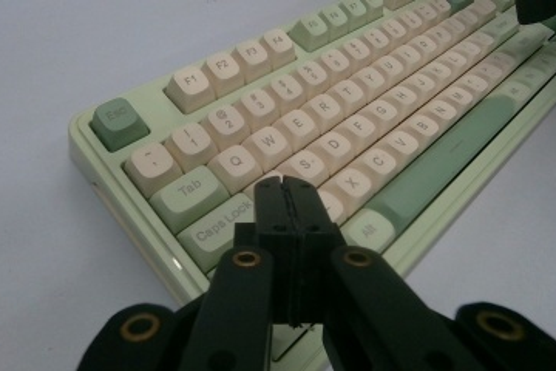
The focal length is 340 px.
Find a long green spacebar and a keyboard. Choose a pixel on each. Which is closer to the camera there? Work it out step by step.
Long green spacebar: pixel (396, 204), depth ≈ 14.0 cm
Keyboard: pixel (380, 99), depth ≈ 17.6 cm
Depths: 14.0 < 17.6
Closer to the camera: long green spacebar
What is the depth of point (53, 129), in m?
0.18
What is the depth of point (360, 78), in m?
0.18
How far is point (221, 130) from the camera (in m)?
0.15
